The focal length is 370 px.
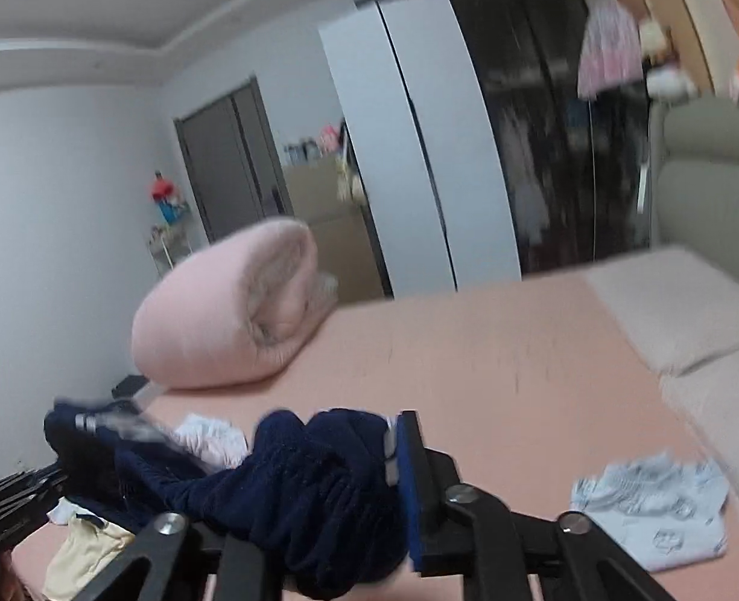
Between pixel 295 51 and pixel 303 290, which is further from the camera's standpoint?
pixel 295 51

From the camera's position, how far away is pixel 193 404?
41.08 inches

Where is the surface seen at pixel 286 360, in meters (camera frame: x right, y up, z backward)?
(-0.260, -0.186, -1.142)

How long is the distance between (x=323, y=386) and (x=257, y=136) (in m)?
2.467

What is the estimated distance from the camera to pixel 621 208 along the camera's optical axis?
5.957 ft

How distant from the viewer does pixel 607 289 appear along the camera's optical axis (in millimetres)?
962

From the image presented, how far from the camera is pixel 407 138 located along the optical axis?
1.923 meters

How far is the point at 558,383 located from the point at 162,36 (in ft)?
11.072

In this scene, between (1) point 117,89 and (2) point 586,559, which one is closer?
(2) point 586,559

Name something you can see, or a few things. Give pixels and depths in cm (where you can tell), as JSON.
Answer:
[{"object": "folded pale printed garment", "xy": [660, 509], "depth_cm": 30.7}, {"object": "pillows", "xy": [738, 376]}]

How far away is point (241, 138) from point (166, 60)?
3.547 feet

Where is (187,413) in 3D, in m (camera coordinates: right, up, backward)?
(-0.556, -0.337, -0.999)

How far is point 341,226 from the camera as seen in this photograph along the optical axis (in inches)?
89.24

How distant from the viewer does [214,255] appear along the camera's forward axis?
43.78 inches

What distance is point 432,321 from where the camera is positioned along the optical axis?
3.801 feet

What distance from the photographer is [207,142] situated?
2822 mm

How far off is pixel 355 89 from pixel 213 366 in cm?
168.4

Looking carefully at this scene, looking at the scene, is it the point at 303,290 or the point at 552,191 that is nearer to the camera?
the point at 303,290
